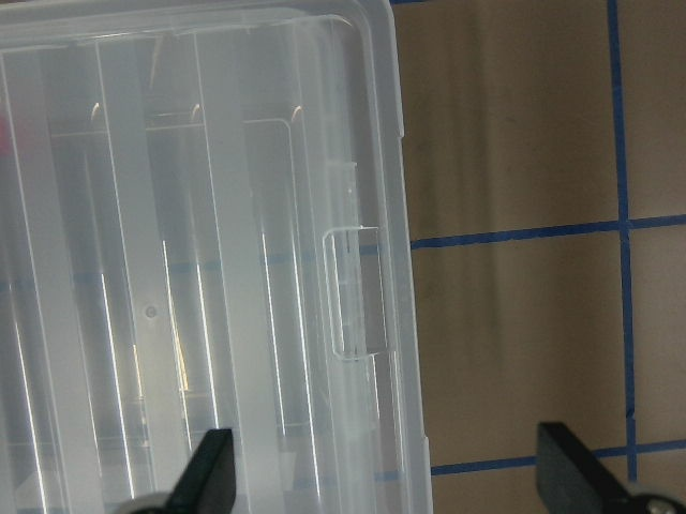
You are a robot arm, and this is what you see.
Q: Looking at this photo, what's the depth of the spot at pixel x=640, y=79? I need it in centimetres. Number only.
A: 48.6
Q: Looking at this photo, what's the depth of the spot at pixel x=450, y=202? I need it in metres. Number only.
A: 0.494
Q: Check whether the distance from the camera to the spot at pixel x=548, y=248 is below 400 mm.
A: nope
